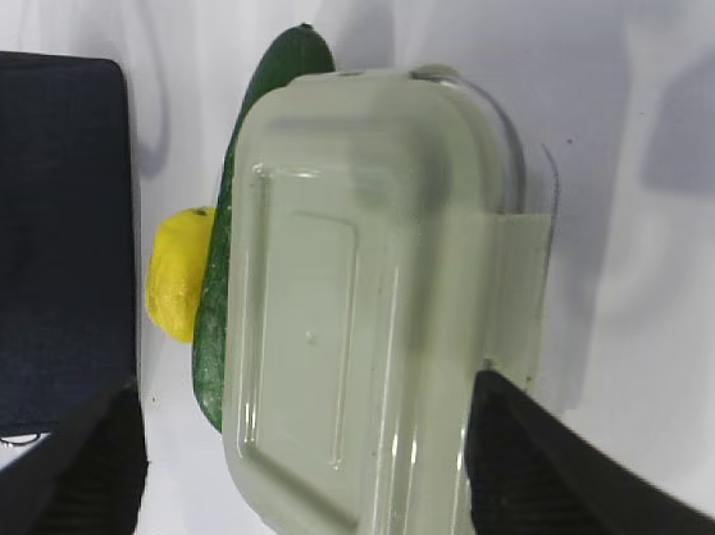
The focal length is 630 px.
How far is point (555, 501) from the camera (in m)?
0.083
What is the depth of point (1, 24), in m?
0.593
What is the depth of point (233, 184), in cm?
20.7
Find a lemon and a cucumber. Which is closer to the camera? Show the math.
Lemon: at (183, 236), depth ≈ 28.1 cm
Cucumber: at (297, 54), depth ≈ 23.2 cm
Comparison: 23.2 < 28.1
Closer: cucumber
